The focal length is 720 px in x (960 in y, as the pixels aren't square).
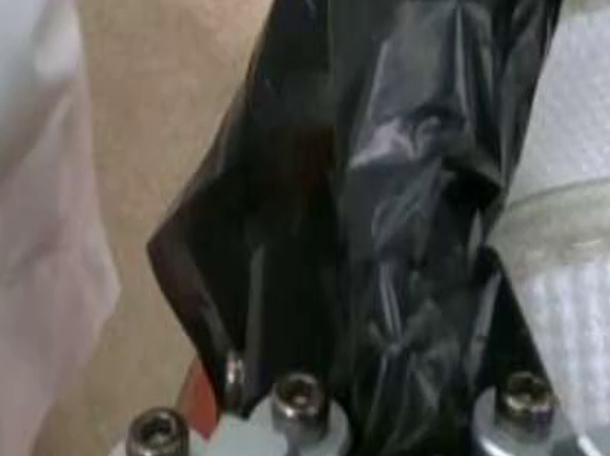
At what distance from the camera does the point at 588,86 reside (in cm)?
16.6

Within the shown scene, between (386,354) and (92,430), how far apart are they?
0.493 metres

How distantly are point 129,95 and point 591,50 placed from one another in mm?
602

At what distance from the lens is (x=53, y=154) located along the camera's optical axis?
0.700 feet

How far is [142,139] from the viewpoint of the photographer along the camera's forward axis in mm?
694

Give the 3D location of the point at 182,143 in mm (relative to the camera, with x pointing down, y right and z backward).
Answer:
(-63, -121, -707)

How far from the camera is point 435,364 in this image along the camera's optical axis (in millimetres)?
96

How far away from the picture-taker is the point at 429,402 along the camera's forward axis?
0.095 m

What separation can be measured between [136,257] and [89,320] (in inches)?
13.83

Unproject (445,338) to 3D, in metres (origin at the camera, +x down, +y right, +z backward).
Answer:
(0.011, 0.019, -0.097)

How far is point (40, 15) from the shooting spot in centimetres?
18.1

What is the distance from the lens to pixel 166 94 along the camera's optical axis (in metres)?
0.732

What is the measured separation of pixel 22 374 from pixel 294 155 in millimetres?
128

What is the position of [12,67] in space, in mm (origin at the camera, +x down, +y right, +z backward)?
(-29, -70, -169)

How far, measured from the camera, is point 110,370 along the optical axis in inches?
22.58

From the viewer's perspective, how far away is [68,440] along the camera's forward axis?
0.534 metres
